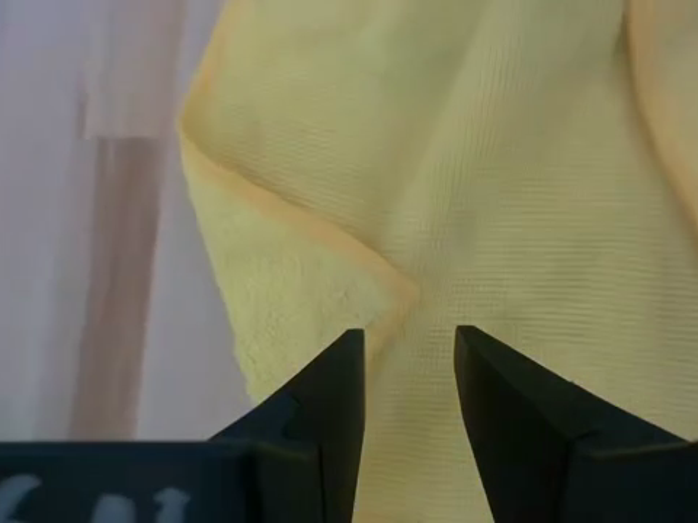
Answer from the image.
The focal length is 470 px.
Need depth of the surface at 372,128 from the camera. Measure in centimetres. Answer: 15.5 centimetres
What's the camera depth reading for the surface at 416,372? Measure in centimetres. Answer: 14.1 centimetres
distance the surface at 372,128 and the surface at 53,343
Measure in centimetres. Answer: 14.1 centimetres
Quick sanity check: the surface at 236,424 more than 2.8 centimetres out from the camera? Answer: Yes
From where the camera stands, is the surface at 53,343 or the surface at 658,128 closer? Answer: The surface at 658,128
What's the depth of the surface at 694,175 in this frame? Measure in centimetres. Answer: 13.0 centimetres
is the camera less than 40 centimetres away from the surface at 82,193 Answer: Yes
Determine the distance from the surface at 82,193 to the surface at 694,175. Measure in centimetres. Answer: 20.6 centimetres
